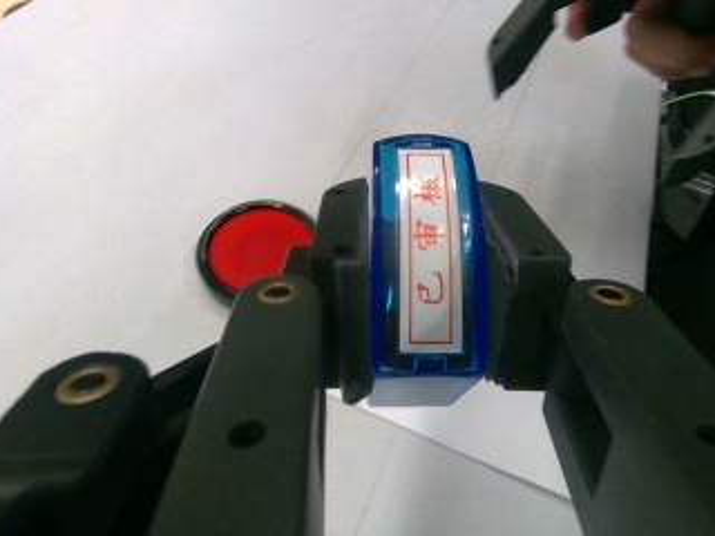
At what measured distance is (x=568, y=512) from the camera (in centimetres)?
21.0

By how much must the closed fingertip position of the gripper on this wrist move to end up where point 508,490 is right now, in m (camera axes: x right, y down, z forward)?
(0.057, 0.105, 0.107)

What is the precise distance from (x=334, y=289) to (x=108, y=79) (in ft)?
1.141

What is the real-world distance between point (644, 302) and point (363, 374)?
0.052 metres

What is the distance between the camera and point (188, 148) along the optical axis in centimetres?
32.1

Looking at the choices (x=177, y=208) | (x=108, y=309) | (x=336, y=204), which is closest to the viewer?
(x=336, y=204)

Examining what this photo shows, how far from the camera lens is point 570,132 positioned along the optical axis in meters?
0.354

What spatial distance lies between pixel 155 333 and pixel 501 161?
0.243 metres

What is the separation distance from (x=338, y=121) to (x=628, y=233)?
209mm

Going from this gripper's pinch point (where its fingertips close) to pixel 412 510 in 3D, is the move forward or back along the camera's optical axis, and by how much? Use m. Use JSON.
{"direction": "forward", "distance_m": 0.101}

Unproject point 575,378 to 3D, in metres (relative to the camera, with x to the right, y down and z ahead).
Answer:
(0.036, 0.018, 0.077)

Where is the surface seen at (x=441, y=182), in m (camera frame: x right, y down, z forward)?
(0.018, -0.018, 0.103)

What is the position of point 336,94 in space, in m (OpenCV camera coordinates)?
(-0.015, -0.128, 0.360)

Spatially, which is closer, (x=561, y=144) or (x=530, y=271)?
(x=530, y=271)

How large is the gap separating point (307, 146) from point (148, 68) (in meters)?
0.141

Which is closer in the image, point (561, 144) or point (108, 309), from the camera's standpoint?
point (108, 309)

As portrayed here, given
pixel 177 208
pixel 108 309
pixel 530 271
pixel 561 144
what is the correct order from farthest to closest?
pixel 561 144 > pixel 177 208 > pixel 108 309 > pixel 530 271

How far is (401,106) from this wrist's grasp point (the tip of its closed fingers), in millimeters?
277

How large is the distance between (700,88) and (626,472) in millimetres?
912

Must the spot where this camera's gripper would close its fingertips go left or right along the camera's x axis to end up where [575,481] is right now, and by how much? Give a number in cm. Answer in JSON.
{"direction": "right", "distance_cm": 2.4}

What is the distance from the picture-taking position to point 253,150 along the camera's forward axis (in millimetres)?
323

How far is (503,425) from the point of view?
231mm

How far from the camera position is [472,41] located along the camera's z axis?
1.349ft

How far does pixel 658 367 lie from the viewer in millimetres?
61

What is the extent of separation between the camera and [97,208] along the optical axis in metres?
0.290

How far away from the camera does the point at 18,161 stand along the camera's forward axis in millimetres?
307

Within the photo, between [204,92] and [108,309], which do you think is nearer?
[108,309]
